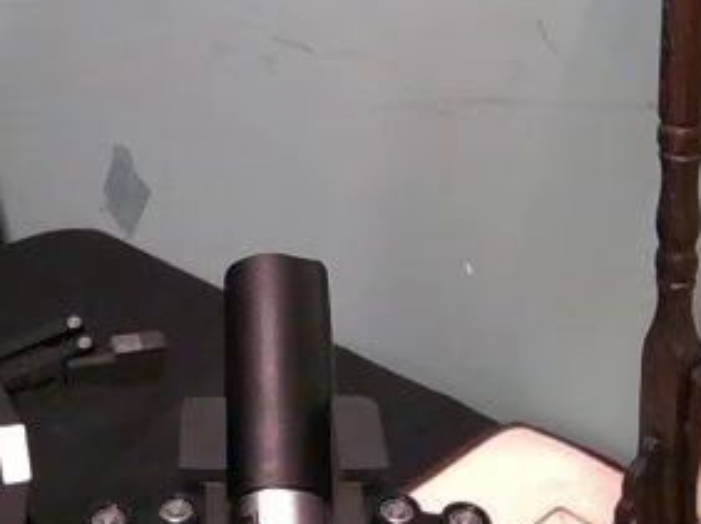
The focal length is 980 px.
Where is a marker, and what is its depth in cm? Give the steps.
Position in the image: (277, 346)
Endpoints: (227, 442), (331, 442)
Size in pixels = 331 - 227 = 104 px
Real size ~ 1.7 cm
Depth = focal length * real size / size in pixels = 980 * 1.7 / 104 = 16.0 cm
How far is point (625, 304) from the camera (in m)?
0.447
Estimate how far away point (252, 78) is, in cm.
61.8
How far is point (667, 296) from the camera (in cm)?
30.8
